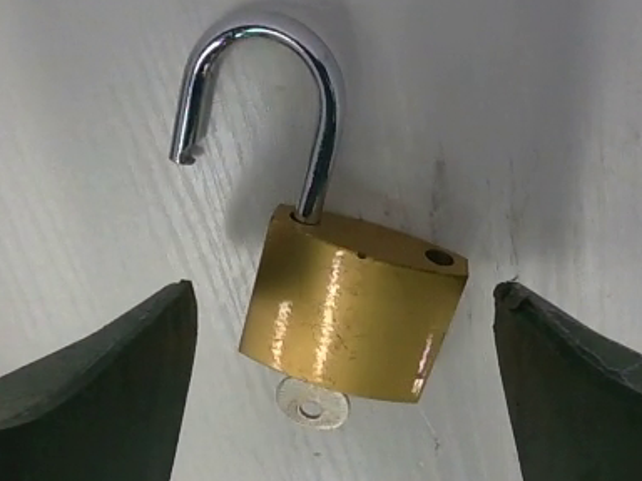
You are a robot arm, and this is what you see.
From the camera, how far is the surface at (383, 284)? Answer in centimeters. 15.0 cm.
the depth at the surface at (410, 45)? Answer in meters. 0.142 m.
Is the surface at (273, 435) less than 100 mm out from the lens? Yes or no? No.
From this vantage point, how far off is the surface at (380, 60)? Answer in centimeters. 14.5 cm.
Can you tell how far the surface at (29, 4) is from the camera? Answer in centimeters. 15.1 cm.
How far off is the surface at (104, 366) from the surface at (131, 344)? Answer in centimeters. 1.0 cm.
